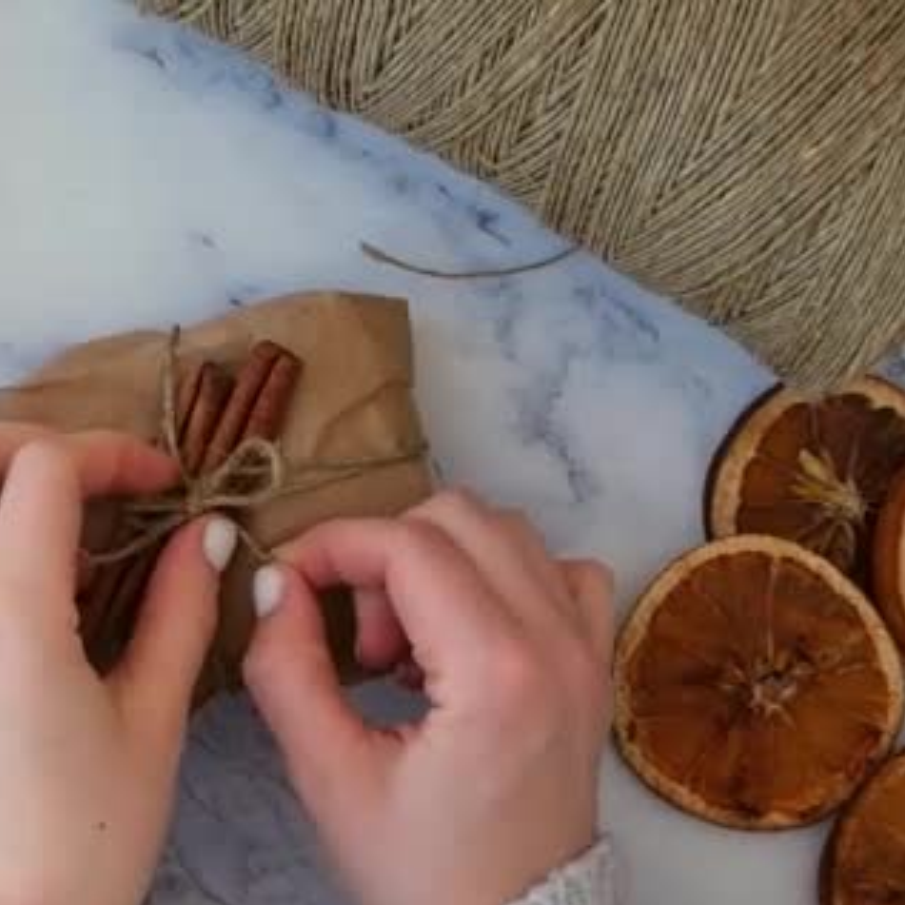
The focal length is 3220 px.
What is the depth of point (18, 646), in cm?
65.3
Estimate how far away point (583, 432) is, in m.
0.76
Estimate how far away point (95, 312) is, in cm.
75.7
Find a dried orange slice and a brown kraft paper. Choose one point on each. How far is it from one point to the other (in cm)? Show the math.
Dried orange slice: at (755, 686), depth: about 74.3 cm
Brown kraft paper: at (315, 423), depth: about 71.9 cm
Difference in the image plane: about 11.9 cm
Depth difference = 74.3 - 71.9 = 2.4 cm
Total distance = sqrt(difference in the image plane^2 + depth difference^2) = sqrt(11.9^2 + 2.4^2) = 12.1 cm
